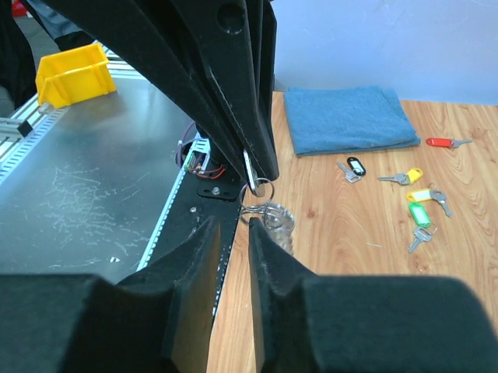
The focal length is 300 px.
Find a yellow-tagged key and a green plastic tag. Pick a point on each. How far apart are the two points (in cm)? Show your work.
Yellow-tagged key: pixel (422, 194), depth ≈ 50.6 cm
Green plastic tag: pixel (417, 210), depth ≈ 48.7 cm
Gap in the image plane ≈ 3.2 cm
Depth gap = 50.6 - 48.7 = 1.9 cm
Straight-line distance = √(gap in the image plane² + depth gap²) = √(3.2² + 1.9²) = 3.7 cm
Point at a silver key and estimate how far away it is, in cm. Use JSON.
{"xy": [352, 176], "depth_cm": 54.2}
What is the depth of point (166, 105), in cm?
71.0
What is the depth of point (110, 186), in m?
0.55
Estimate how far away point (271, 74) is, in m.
0.14
